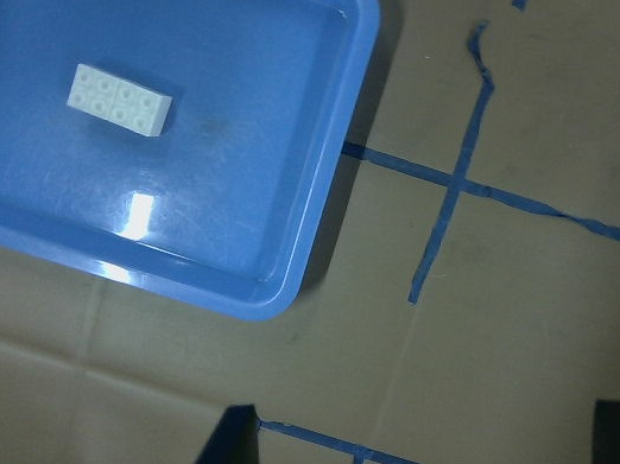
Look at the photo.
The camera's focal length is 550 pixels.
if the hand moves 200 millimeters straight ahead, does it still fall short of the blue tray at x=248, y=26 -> yes
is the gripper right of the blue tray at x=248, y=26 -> yes
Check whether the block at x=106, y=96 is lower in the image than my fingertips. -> no
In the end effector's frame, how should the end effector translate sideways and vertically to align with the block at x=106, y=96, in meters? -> 0.212 meters left, then 0.117 meters up
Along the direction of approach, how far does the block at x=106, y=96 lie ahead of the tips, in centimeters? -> 25.4 centimeters
